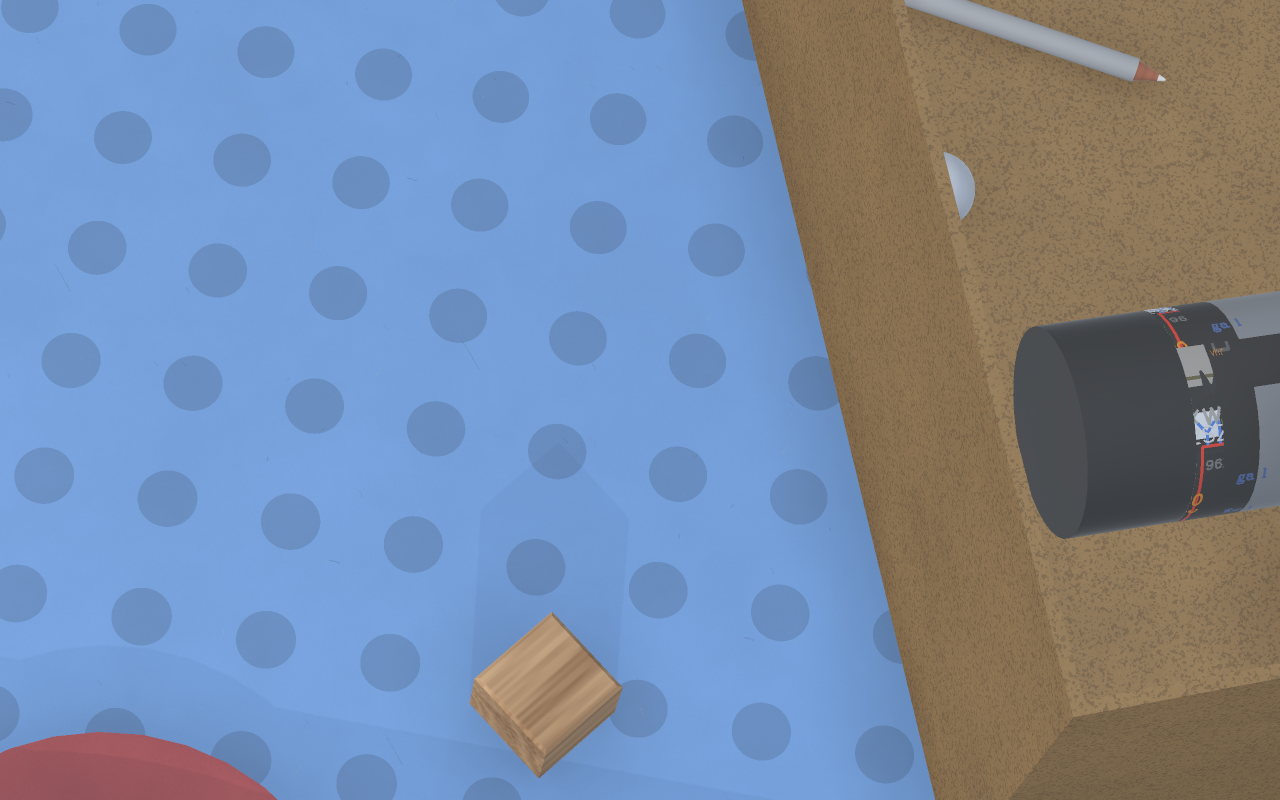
The cube at (545, 694) appears at a camera distance of 1.35 m.
Pixel (839, 548) has a depth from the camera of 1.41 m.
From where the picture was taken, pixel (398, 262) is about 1.44 m away.
Seen from the camera, pixel (760, 569) lies at a depth of 1.41 m.
Pixel (982, 290) is at a depth of 1.45 m.
The range from the camera to pixel (954, 700) is 1.33 m.
The distance between the lens and pixel (1246, 52) is 1.49 m.
The distance separating the cube at (545, 694) and pixel (760, 569) is roughly 0.11 m.
